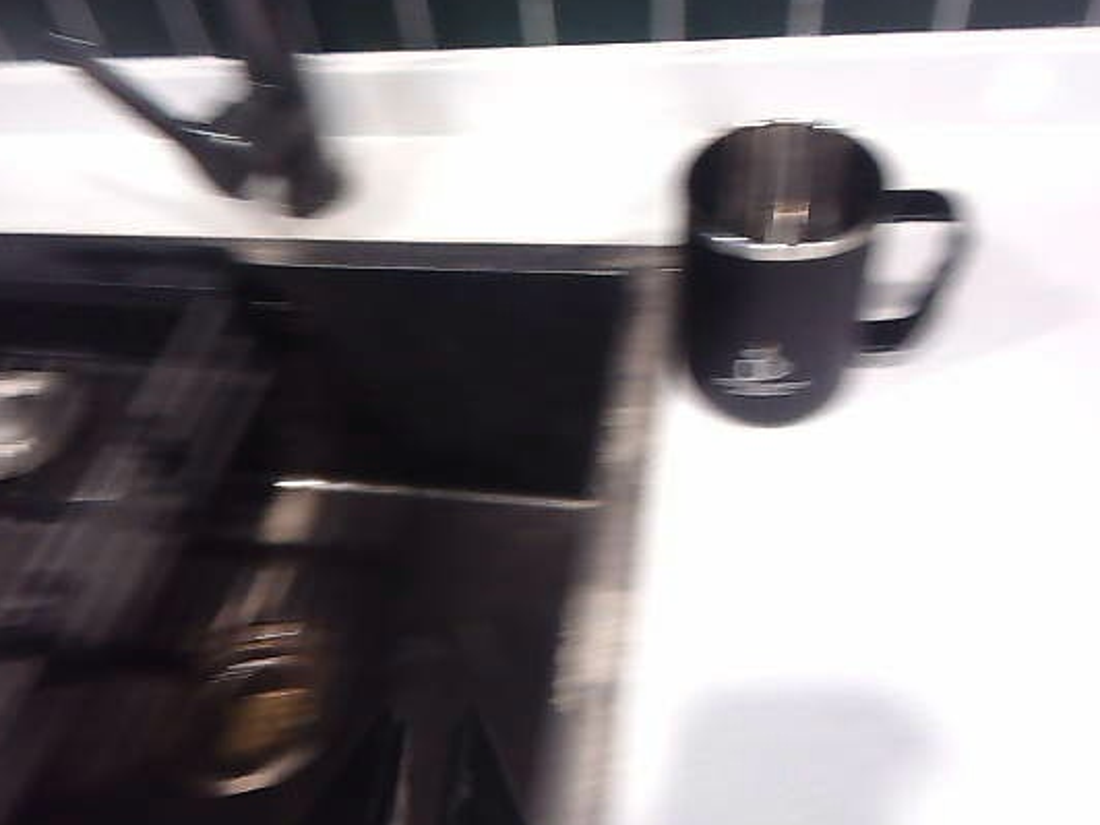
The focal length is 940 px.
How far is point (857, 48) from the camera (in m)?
0.534
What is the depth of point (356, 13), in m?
0.584
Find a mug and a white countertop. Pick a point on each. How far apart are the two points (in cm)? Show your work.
Mug: pixel (782, 271), depth ≈ 35.4 cm
White countertop: pixel (927, 571), depth ≈ 37.0 cm
Gap across the image ≈ 13.1 cm
Depth gap = 37.0 − 35.4 = 1.6 cm
Total distance = √(gap across the image² + depth gap²) = √(13.1² + 1.6²) = 13.2 cm
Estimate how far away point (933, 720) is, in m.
0.332
